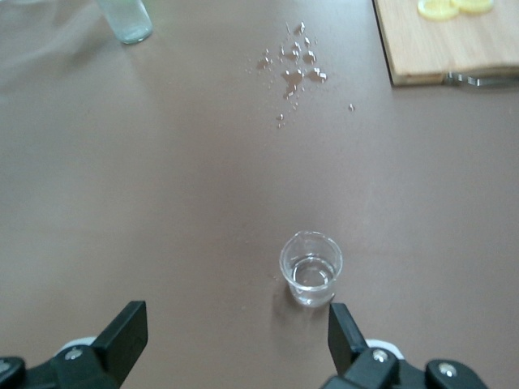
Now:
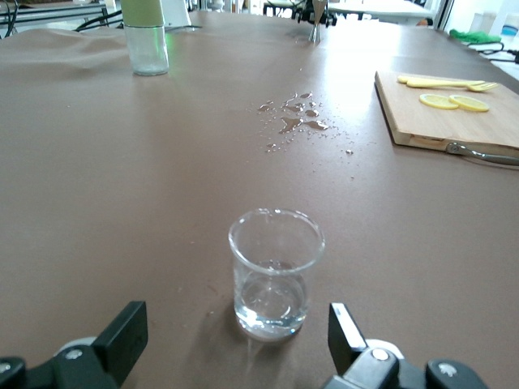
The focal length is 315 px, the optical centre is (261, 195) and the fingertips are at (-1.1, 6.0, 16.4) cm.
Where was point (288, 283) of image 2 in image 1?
[322, 264]
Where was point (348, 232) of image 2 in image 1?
[358, 204]
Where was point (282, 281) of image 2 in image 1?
[318, 263]
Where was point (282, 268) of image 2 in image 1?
[317, 257]
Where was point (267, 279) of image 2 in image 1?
[307, 263]
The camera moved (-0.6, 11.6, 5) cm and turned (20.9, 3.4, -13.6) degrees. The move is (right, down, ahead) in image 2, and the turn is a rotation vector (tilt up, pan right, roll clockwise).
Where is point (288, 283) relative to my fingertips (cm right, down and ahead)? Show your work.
Match in image 1: (322, 264)
Lens distortion: small
Corrected for the turn = (322, 264) rotated by (-20.9, -3.4, 13.6) degrees = (276, 412)
Disparity in y = 412 - 283 = 129 px
Pixels from centre = 412 - 195 = 217 px
Depth = (focal length × move down - pixels from centre × move ahead) / disparity = (315 × 11.6 - 217 × 5) / 129 = (3654 - 1085) / 129 = 2569 / 129 = 19.9 cm
Right of the camera = (x - centre x) × depth / focal length = (288 - 261) × 19.9 / 315 = 1.7 cm
Down from the camera = (y - centre y) × depth / focal length = (283 - 195) × 19.9 / 315 = 5.6 cm
Offset = (right, down, depth) - fingertips = (1.7, 5.6, 19.9) - (-1.1, 6.0, 16.4) = (2.8, -0.4, 3.5) cm
Between the fingers? no
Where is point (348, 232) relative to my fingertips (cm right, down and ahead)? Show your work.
Match in image 1: (358, 204)
Lens distortion: small
Corrected for the turn = (358, 204) rotated by (-20.9, -3.4, 13.6) degrees = (326, 347)
Disparity in y = 347 - 232 = 115 px
Pixels from centre = 347 - 195 = 152 px
Depth = (focal length × move down - pixels from centre × move ahead) / disparity = (315 × 11.6 - 152 × 5) / 115 = (3654 - 760) / 115 = 2894 / 115 = 25.2 cm
Right of the camera = (x - centre x) × depth / focal length = (348 - 261) × 25.2 / 315 = 7.0 cm
Down from the camera = (y - centre y) × depth / focal length = (232 - 195) × 25.2 / 315 = 3.0 cm
Offset = (right, down, depth) - fingertips = (7.0, 3.0, 25.2) - (-1.1, 6.0, 16.4) = (8.1, -3.0, 8.8) cm
Between the fingers? no
